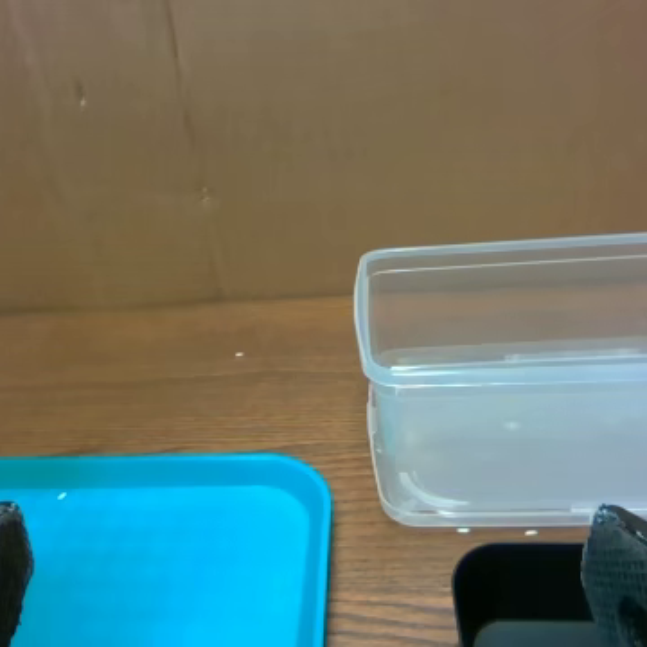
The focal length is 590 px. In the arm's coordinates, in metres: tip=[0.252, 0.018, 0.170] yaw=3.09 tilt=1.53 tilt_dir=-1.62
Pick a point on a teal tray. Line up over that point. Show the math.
Teal tray: at (178, 540)
Going straight down, the gripper lands: below the picture
Error right in the picture ≈ -0.093 m
Error up in the picture ≈ 0.177 m
Picture right, in the arm's axes = (cos(yaw), sin(yaw)) = (cos(3.09), sin(3.09)) = (-0.999, 0.052)
Picture up, in the arm's axes = (-sin(yaw), cos(yaw)) = (-0.052, -0.999)
Move = error right * picture right + error up * picture up = -0.093 * (-0.999, 0.052) + 0.177 * (-0.052, -0.999) = (0.084, -0.182) m
New position = tip + move = (0.252, 0.018) + (0.084, -0.182) = (0.336, -0.164) m
Distance to move = sqrt(0.084^2 + (-0.182)^2) = 0.200 m
Lined up to begin with (within 0.02 m)? 0.200 >= 0.02, so no
